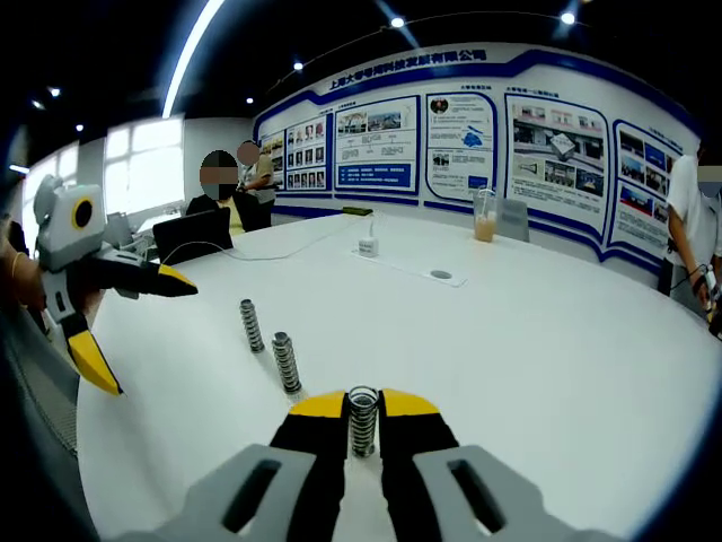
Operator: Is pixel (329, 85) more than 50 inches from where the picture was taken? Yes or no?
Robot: yes
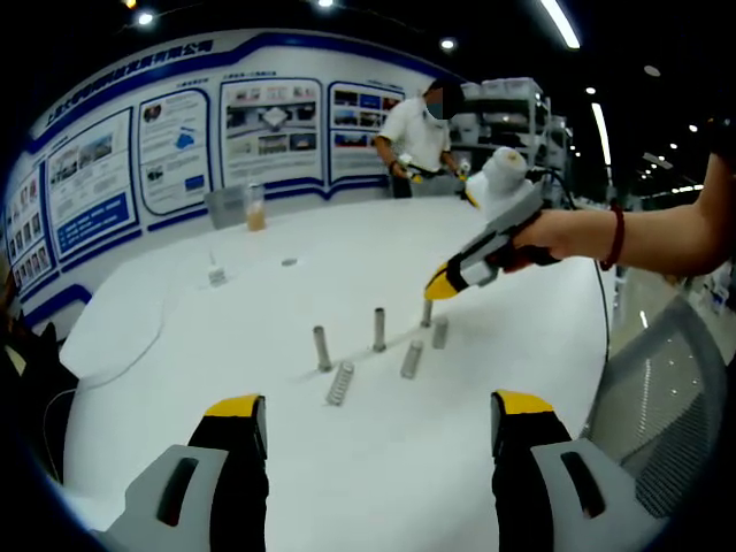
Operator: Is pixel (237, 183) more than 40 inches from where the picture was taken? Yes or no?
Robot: yes
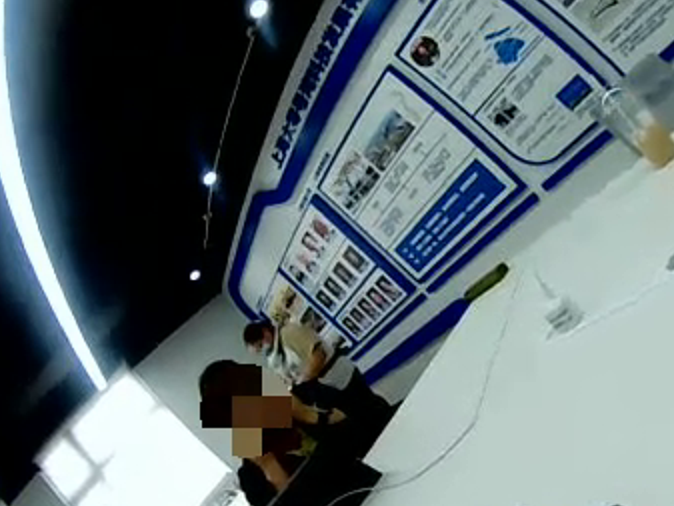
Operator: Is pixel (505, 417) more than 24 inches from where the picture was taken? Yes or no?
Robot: no
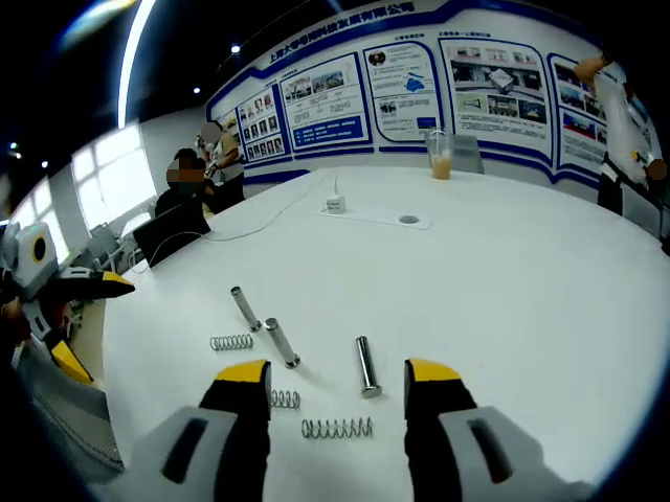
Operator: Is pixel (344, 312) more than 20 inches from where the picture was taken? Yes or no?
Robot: no
